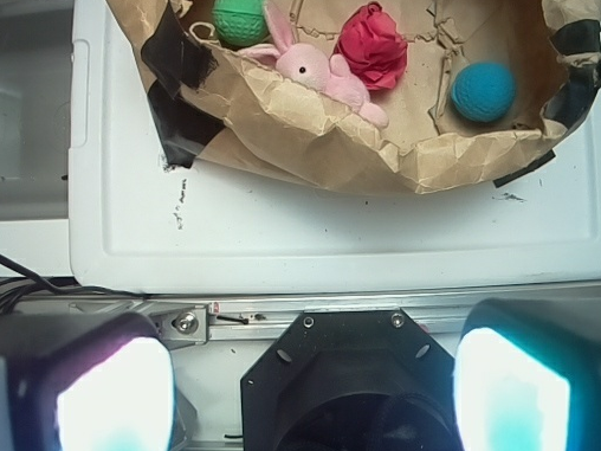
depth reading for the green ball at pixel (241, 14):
26.0 cm
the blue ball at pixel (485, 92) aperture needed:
4.1 cm
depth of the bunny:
24.9 cm
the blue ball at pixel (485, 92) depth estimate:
25.5 cm
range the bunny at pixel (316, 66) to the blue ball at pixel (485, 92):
11.4 cm
